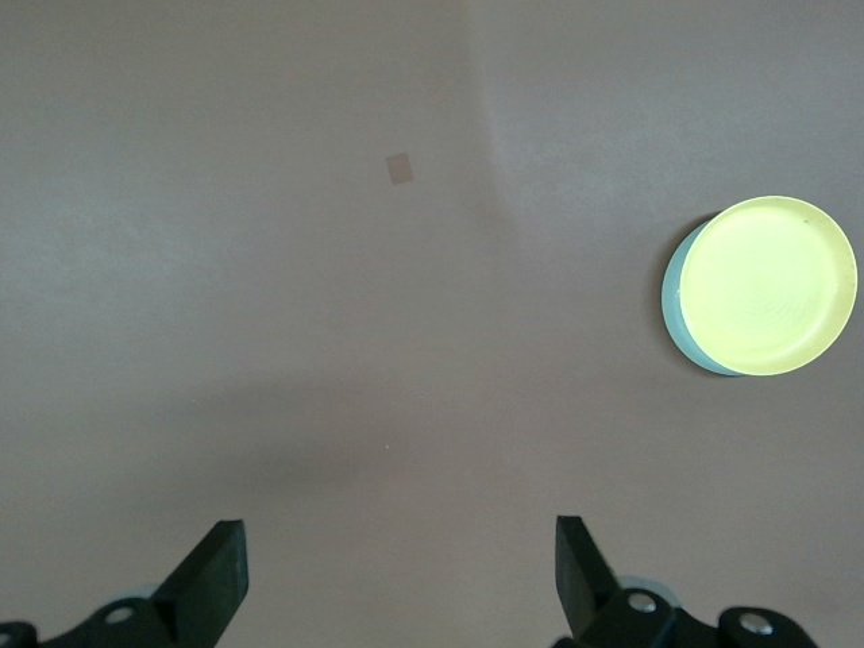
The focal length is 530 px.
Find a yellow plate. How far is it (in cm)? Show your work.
Location: (770, 276)
Endpoints: (768, 197), (768, 374)
Size in the image = 374 - 197 = 177 px
Actual size ~ 18.6 cm
Distance from the camera = focal length * actual size / size in the image = 530 * 18.6 / 177 = 55.7 cm
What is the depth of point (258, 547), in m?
0.605
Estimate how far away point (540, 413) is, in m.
0.586
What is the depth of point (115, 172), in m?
0.554
